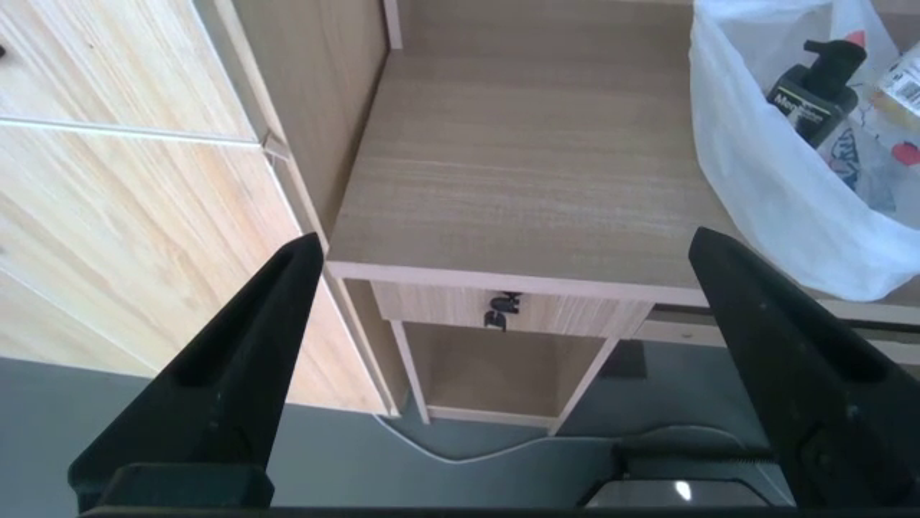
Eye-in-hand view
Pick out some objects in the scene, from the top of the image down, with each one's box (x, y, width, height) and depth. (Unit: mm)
white plastic bag: [690, 0, 230, 301]; 391 mm
wooden cabinet: [0, 0, 408, 414]; 397 mm
wooden cabinet: [328, 0, 592, 432]; 485 mm

